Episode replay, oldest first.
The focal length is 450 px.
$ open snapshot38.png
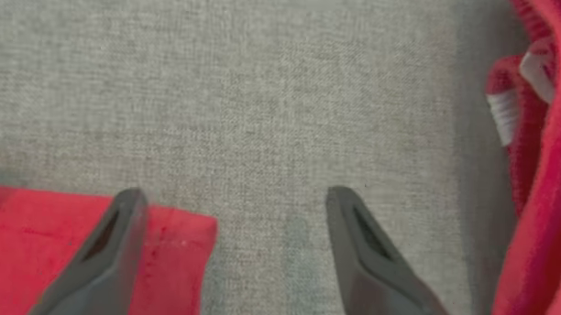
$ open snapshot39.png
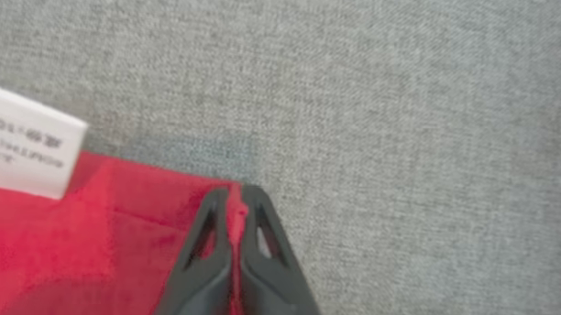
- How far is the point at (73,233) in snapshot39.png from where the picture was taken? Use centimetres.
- approx. 9.5 centimeters
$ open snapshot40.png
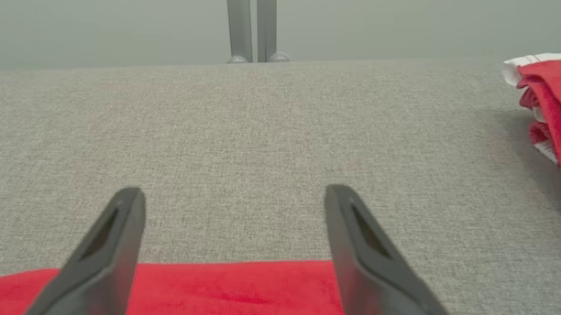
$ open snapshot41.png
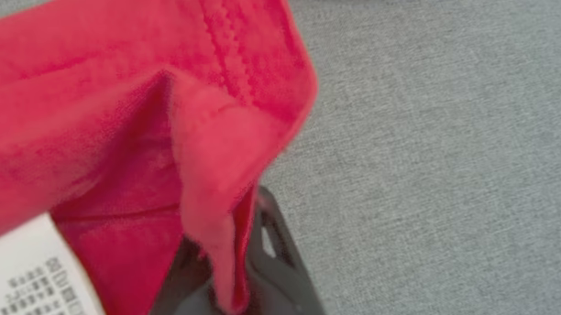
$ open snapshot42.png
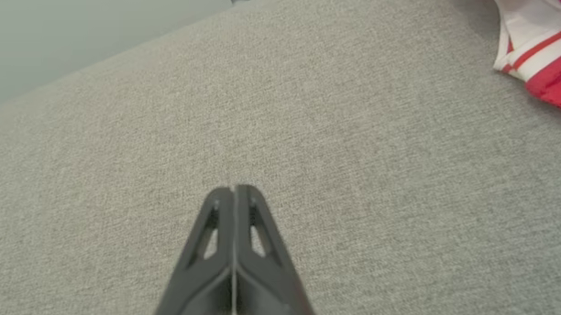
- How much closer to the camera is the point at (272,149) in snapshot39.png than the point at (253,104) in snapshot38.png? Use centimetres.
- 2.9 centimeters
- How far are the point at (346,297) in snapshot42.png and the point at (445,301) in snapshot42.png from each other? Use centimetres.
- approx. 3.5 centimeters
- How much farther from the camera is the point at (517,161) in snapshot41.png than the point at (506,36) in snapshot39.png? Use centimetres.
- 7.4 centimeters
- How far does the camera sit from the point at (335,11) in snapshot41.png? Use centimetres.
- approx. 20.3 centimeters
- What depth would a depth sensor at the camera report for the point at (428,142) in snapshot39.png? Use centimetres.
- approx. 12.6 centimeters
